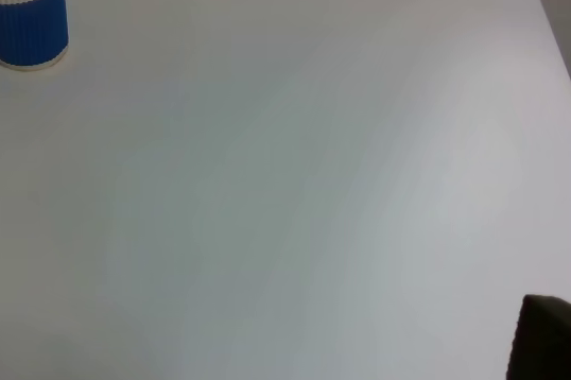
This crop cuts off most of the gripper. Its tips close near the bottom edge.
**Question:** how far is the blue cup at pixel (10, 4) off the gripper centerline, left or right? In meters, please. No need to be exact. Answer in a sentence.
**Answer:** The lateral move that lines the hand up with the blue cup at pixel (10, 4) is 0.14 meters to the left.

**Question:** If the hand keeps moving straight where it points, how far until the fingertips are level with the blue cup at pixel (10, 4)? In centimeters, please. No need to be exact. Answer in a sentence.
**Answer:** The forward distance from the fingertips along the approach axis to the blue cup at pixel (10, 4) is 33 centimeters.

